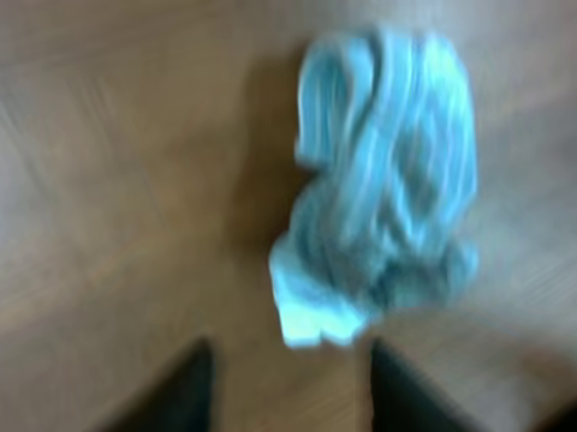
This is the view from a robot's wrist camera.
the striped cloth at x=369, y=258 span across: 4 in
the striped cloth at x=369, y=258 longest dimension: 7 in
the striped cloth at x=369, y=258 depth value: 8 in
